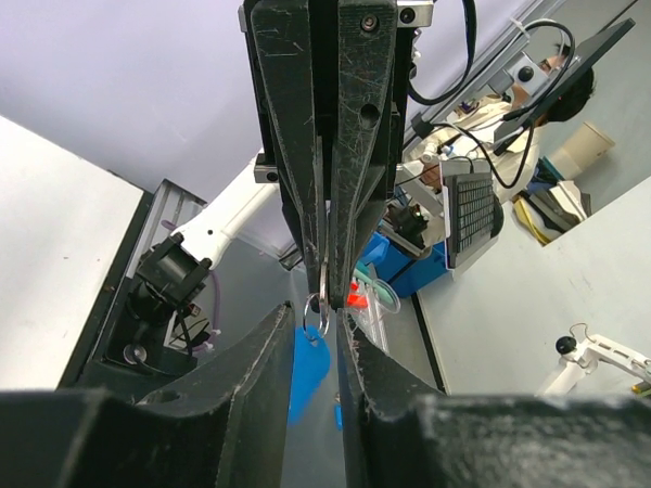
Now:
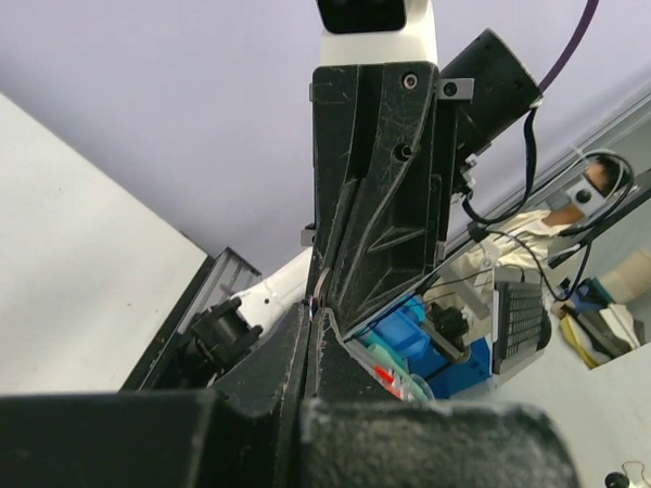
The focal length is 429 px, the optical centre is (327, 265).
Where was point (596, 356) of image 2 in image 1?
[548, 233]
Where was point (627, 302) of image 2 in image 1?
[575, 176]
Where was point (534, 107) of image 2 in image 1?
moved
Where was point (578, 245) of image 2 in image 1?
[522, 128]
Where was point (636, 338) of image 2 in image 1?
[583, 211]
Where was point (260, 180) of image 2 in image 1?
[184, 100]
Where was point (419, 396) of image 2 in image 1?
[386, 300]
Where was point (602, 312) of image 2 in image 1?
[552, 190]
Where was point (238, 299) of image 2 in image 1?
[179, 235]
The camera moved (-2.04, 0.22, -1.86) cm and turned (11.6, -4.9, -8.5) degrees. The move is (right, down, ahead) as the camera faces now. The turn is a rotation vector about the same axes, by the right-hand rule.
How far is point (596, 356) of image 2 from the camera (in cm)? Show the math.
Match in image 1: (548, 233)
Lens distortion: small
With the camera's turn undone = (548, 233) rotated by (-11.6, 4.9, 8.5) degrees = (596, 359)
Disparity in y = 359 - 356 = 3 px, too small to triangulate
Depth by eye ≈ 236.3 cm
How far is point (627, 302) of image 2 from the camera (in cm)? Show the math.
Match in image 1: (575, 176)
Lens distortion: small
With the camera's turn undone = (575, 176) rotated by (-11.6, 4.9, 8.5) degrees = (627, 303)
Disparity in y = 303 - 302 = 1 px, too small to triangulate
Depth by eye ≈ 262.9 cm
